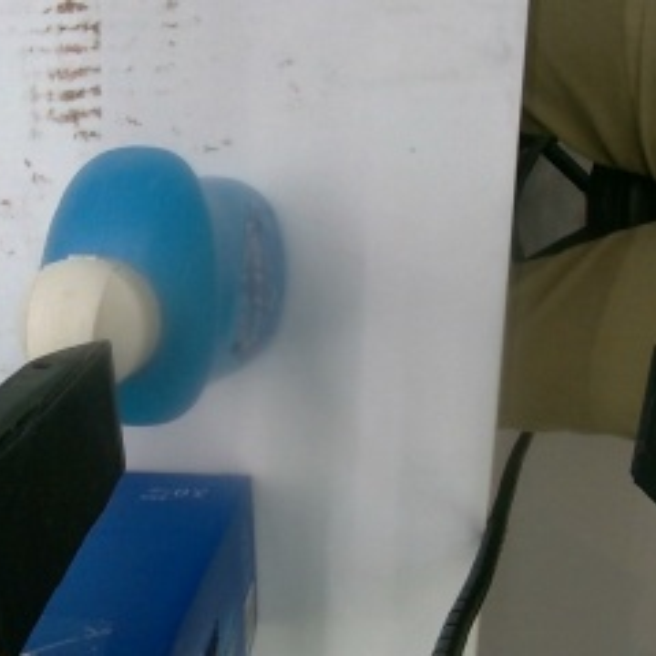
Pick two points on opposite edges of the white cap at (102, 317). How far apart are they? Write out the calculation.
Real span ≈ 3.0 cm
Opposite edges: (31, 300), (156, 330)
Span in the image = sqrt((156 - 31)^2 + (330 - 300)^2) = 129 px
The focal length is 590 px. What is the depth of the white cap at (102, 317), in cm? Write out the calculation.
Depth = focal length * real span / span in the image = 590 * 3.0 / 129 = 13.7 cm
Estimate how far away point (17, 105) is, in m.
0.323
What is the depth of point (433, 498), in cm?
33.8
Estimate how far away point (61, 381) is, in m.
0.082
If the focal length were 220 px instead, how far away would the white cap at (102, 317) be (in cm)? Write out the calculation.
Depth = focal length * real span / span in the image = 220 * 3.0 / 129 = 5.1 cm
